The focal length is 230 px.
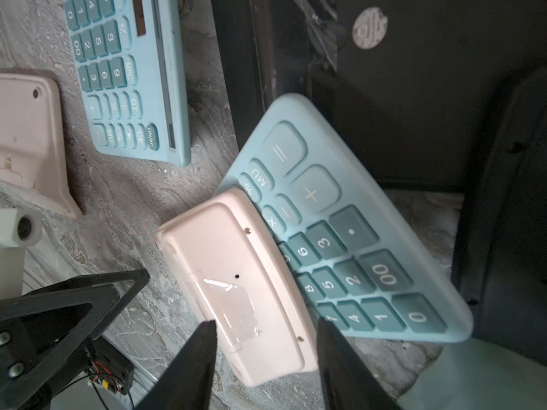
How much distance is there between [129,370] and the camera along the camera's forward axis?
33.0 centimetres

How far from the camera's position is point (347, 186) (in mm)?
94

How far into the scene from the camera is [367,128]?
4.18 inches

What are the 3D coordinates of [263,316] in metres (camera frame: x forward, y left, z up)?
(0.129, 0.006, -0.058)

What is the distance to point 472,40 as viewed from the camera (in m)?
0.080

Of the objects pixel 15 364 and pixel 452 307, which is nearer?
pixel 452 307

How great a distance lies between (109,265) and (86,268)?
0.175 feet

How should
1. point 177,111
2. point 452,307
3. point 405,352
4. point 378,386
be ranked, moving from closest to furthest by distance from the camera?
point 378,386, point 452,307, point 177,111, point 405,352

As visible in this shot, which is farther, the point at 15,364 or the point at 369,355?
the point at 369,355

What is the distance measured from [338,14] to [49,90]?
0.276 metres

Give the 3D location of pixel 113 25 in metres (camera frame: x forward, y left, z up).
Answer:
(0.155, 0.112, 0.117)

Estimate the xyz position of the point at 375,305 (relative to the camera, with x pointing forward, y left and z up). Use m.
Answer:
(0.110, -0.048, -0.044)

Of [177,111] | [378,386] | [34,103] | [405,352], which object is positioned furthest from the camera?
[34,103]

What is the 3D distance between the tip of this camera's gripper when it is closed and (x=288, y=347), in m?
0.041

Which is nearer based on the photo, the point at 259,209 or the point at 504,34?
the point at 504,34

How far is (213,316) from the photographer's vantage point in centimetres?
14.0

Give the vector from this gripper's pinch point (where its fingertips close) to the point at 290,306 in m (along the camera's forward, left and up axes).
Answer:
(0.027, -0.010, -0.001)

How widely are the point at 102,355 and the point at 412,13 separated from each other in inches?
18.91

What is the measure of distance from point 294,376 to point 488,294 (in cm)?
18.0

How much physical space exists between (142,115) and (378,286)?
0.186m

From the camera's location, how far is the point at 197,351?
0.073 meters

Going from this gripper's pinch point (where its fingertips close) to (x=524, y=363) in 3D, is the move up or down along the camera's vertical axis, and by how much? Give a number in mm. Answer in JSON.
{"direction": "down", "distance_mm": 24}

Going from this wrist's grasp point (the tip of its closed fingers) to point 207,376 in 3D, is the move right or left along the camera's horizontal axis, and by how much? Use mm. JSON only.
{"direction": "left", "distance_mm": 22}

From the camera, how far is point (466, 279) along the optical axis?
0.109 metres

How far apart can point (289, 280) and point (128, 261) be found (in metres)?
0.230

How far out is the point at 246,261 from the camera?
0.410 ft

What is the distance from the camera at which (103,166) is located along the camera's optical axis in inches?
9.24
